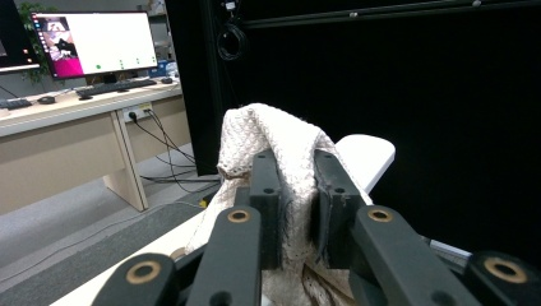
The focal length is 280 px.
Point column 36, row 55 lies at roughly 1.5 m from the camera.
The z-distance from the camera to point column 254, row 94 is 1.5 m.
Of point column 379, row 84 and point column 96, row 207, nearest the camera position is point column 379, row 84.
